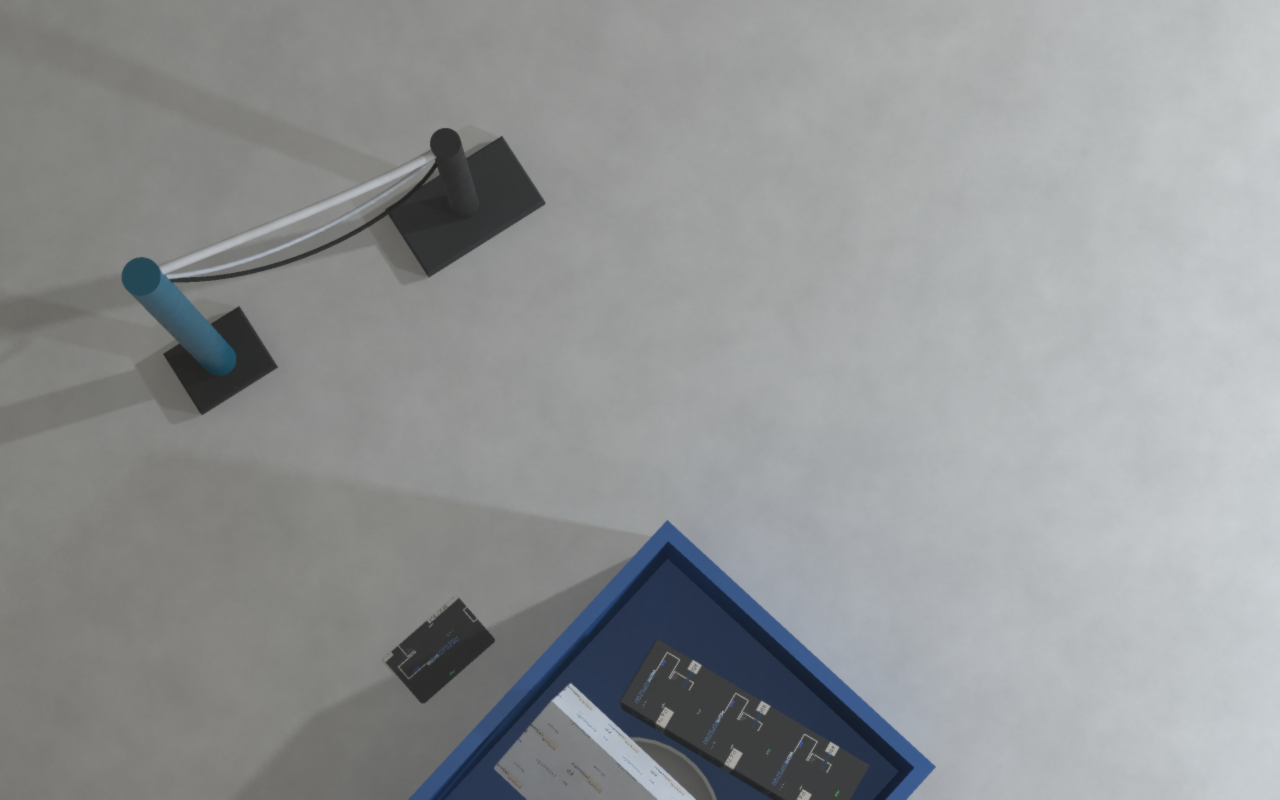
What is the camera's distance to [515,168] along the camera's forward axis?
2.71 metres

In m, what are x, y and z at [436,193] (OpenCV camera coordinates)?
(-0.182, -0.185, 2.702)

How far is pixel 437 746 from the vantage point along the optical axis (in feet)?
8.69

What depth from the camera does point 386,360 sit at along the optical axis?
2696 millimetres

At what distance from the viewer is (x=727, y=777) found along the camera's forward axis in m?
2.64

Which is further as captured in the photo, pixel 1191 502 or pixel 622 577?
pixel 1191 502

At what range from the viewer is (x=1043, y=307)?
2.70 m

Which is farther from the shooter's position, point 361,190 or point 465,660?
point 465,660

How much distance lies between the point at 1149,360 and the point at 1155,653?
26.1 centimetres

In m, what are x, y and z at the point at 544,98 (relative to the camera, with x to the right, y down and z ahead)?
(-0.086, -0.273, 2.729)

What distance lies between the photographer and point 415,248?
269.5 cm

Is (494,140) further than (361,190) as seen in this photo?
Yes

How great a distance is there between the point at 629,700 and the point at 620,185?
1.636ft

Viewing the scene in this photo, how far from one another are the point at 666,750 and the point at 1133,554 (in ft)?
1.48

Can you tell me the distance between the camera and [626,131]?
2724mm

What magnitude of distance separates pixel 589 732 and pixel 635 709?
1.98 inches

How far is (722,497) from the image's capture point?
105.39 inches
